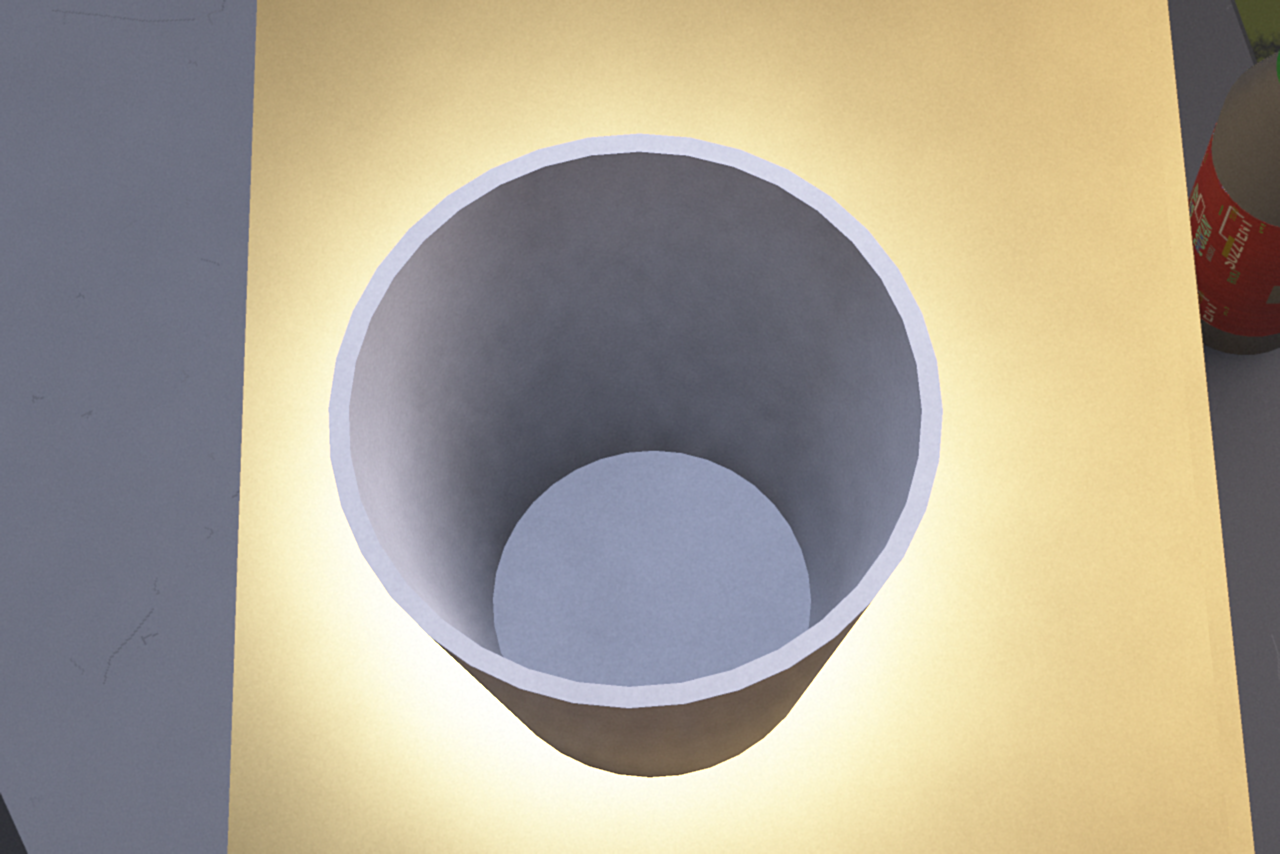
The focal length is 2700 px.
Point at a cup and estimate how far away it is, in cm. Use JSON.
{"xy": [637, 440], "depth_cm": 48.1}
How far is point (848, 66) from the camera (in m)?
0.515
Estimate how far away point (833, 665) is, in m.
0.473
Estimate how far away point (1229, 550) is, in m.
0.808
